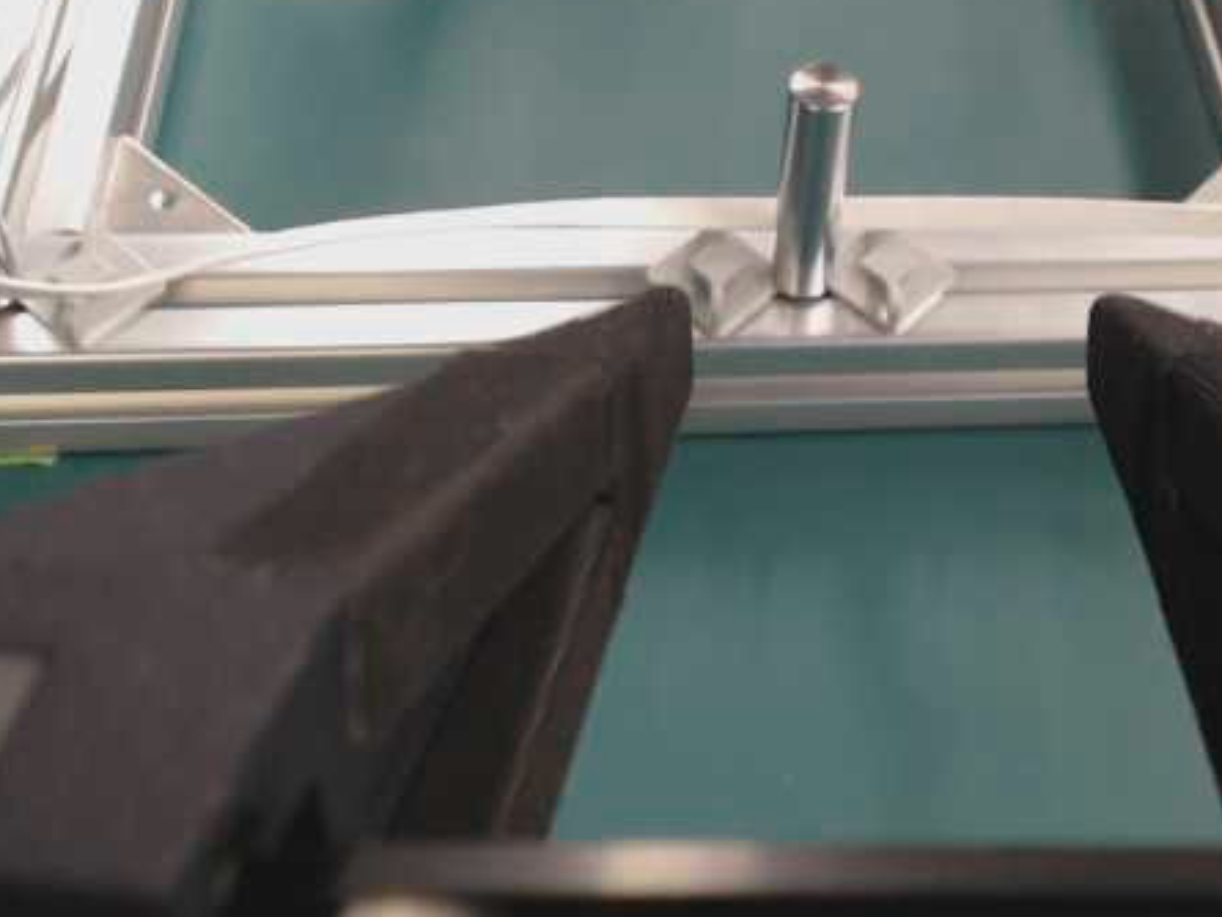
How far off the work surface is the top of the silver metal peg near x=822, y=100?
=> It reaches 79 mm.
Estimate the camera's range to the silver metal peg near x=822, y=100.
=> About 291 mm.
